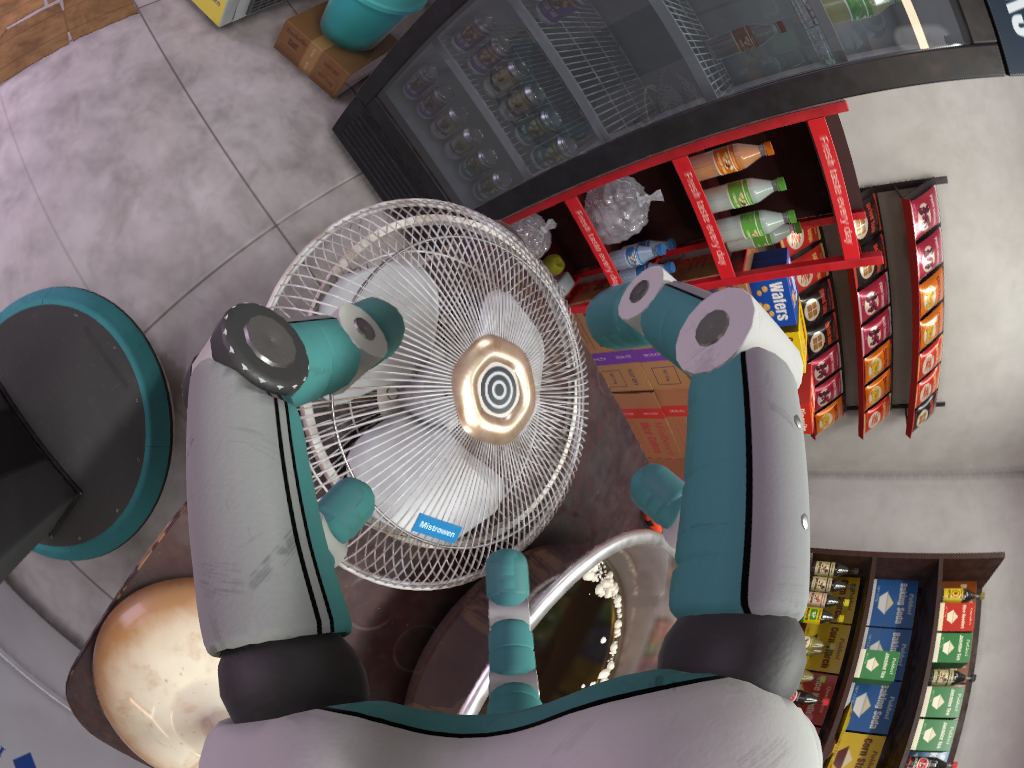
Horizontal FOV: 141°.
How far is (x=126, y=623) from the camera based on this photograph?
0.711 feet

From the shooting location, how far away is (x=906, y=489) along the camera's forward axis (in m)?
1.670

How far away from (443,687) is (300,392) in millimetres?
463

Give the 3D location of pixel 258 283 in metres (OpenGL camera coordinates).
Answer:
(-0.727, 0.288, -1.015)

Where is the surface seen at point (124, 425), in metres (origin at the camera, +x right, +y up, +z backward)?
(-0.787, -0.084, -0.580)

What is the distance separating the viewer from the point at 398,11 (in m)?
0.866

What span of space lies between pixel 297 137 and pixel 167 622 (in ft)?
4.515

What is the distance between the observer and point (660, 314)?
81mm

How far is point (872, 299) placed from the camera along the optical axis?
47.95 inches

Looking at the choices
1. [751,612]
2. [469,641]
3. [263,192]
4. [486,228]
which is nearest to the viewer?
[751,612]

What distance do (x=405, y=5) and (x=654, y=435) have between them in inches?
74.18

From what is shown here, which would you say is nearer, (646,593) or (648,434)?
(646,593)

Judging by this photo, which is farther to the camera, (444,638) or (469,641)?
(444,638)

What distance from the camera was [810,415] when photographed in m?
1.197

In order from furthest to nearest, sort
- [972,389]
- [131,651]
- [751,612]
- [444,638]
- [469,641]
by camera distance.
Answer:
[972,389] → [444,638] → [469,641] → [131,651] → [751,612]

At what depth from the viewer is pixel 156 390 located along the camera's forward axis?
2.165 ft

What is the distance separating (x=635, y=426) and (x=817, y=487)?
5.207 feet

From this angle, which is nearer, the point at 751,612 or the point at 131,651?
the point at 751,612

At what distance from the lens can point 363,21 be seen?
0.887m

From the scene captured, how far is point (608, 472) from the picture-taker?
0.767 metres

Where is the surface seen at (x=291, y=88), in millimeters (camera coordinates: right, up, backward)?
(-759, 1018, -1032)

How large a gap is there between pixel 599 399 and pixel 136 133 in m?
1.477

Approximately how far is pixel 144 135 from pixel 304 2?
87.8 cm
